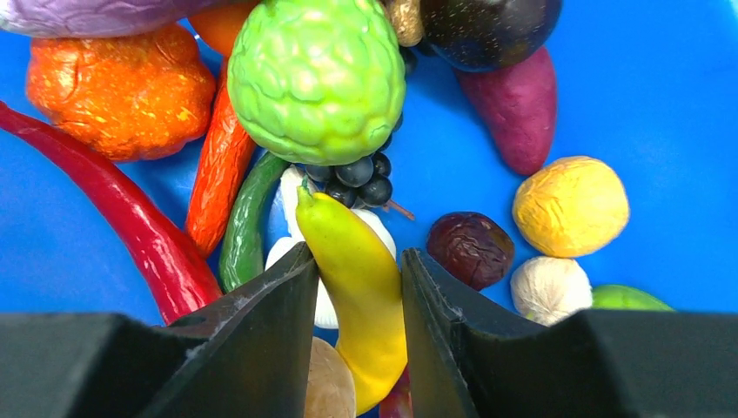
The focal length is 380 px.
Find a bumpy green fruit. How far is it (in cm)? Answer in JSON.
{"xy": [316, 67], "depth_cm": 12.5}
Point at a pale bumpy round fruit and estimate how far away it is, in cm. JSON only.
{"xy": [570, 205], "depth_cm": 20.8}
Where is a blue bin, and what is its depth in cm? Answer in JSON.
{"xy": [644, 54], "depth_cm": 17.4}
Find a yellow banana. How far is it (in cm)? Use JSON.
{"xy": [357, 266], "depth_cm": 12.9}
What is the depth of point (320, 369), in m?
0.168
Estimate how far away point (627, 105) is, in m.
0.193
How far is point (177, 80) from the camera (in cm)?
17.9
